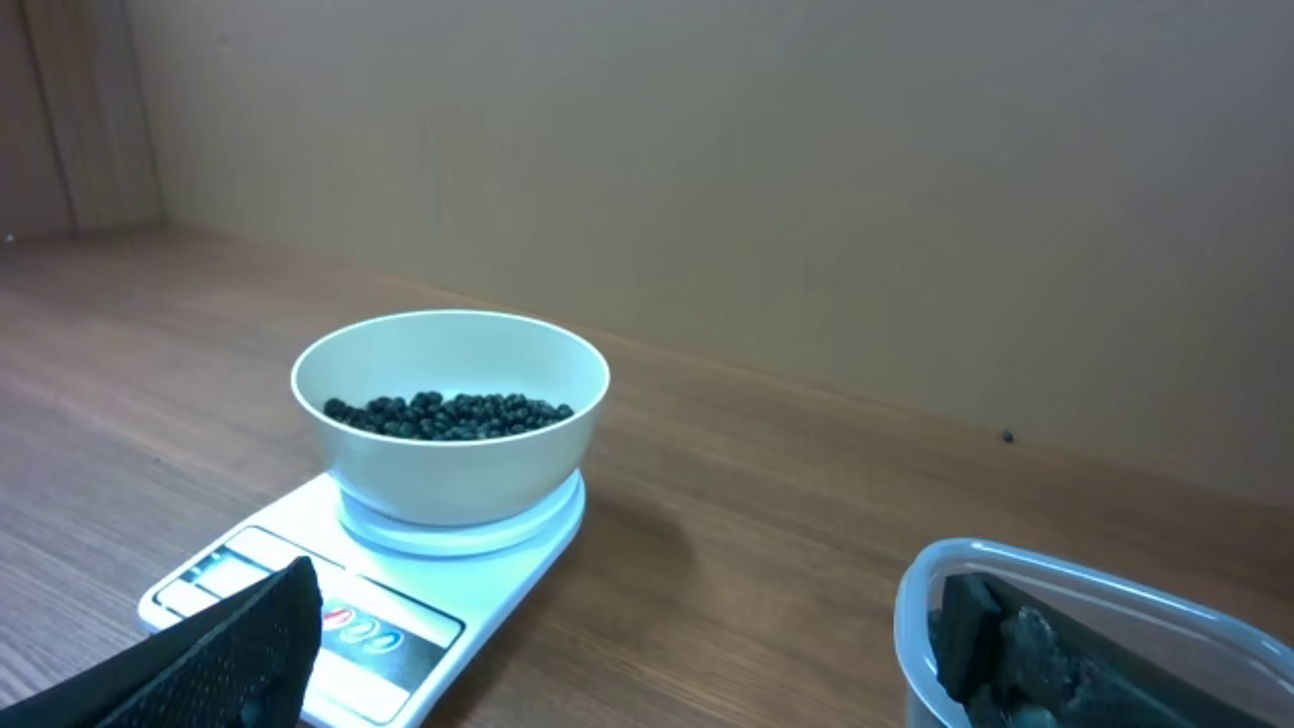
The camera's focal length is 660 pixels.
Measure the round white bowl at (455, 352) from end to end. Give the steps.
Actual size ≈ 13.1 cm
Edges: (310, 417), (595, 417)
Apparent size = 595 - 310 = 285 px
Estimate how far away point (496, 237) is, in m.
0.72
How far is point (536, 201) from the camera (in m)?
0.69
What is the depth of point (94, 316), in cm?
60.6
